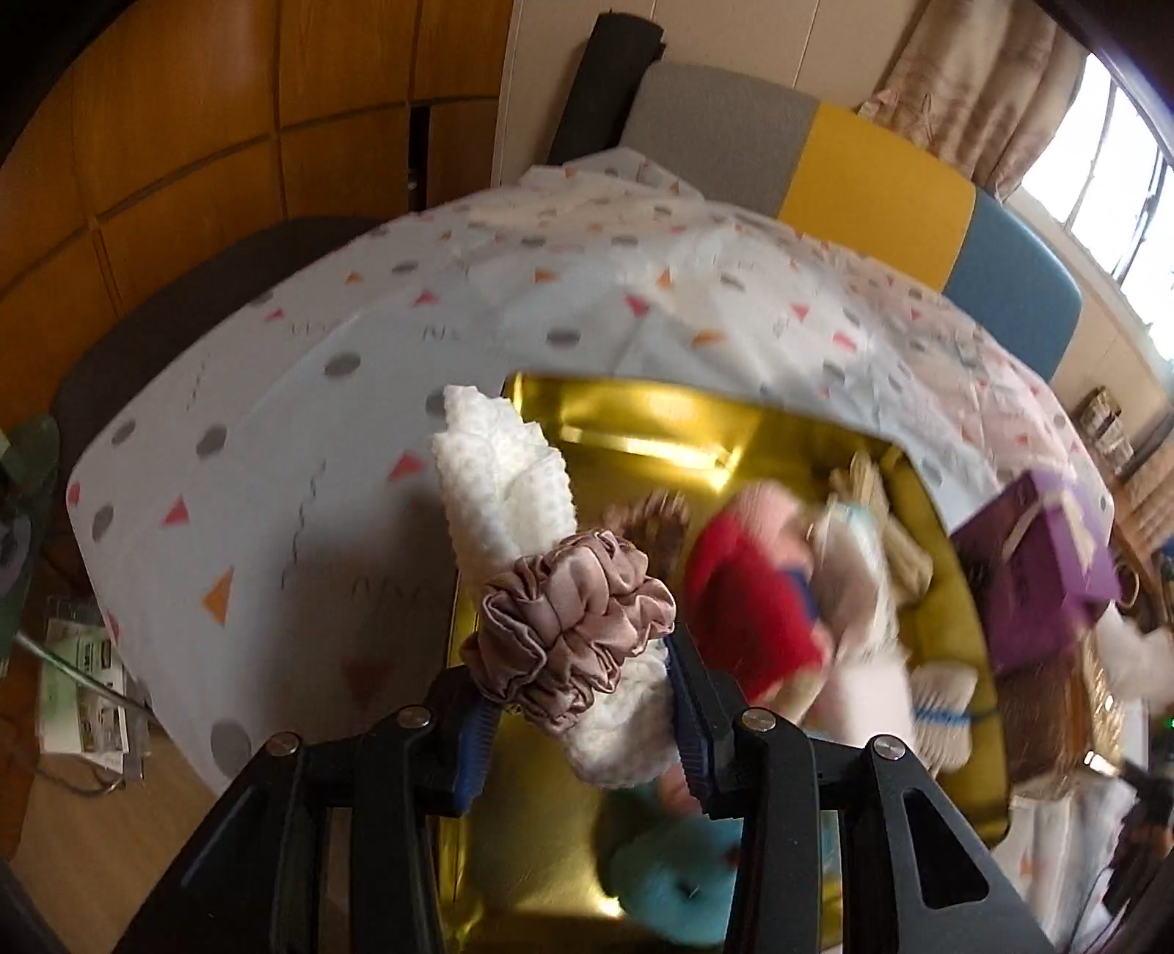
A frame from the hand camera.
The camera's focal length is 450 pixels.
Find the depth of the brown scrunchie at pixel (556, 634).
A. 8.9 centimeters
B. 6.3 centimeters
A
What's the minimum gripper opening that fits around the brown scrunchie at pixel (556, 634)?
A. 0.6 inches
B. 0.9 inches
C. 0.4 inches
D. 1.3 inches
D
